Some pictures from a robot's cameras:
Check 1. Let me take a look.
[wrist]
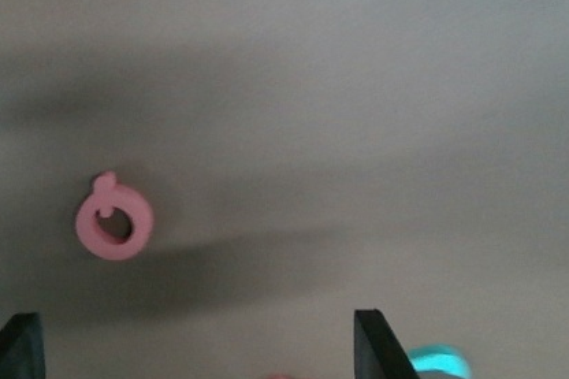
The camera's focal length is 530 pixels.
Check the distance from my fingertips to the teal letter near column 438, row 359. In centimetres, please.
The Euclidean distance from the gripper fingertips to the teal letter near column 438, row 359 is 13.2 cm.
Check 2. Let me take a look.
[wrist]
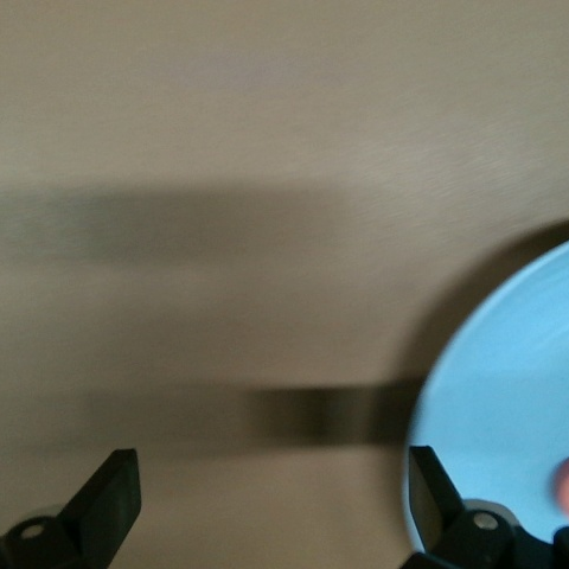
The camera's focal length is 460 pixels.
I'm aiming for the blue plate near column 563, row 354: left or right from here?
The lateral correction needed for the blue plate near column 563, row 354 is to the right.
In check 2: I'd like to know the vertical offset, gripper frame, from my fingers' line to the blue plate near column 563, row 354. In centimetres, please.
In the gripper frame, the vertical correction needed to align with the blue plate near column 563, row 354 is 2.8 cm up.
